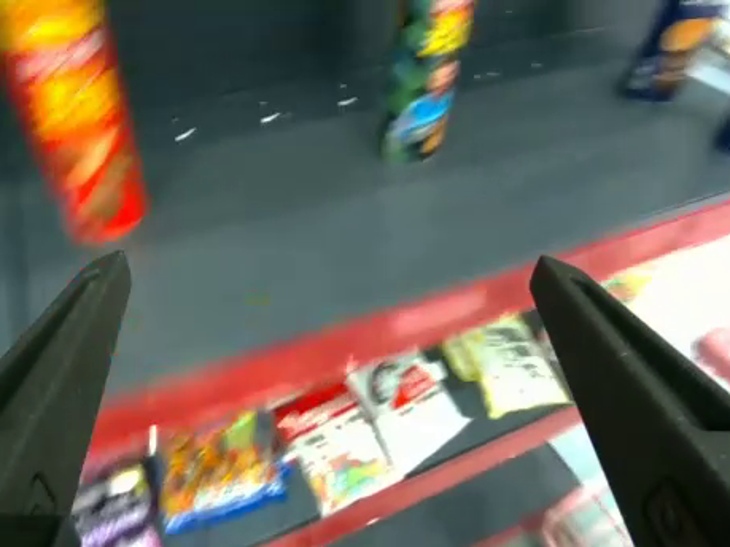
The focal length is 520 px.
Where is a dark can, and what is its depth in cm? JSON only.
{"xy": [654, 77], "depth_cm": 60.7}
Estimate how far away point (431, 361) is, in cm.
81.6
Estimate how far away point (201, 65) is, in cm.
50.9
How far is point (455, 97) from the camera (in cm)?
62.2
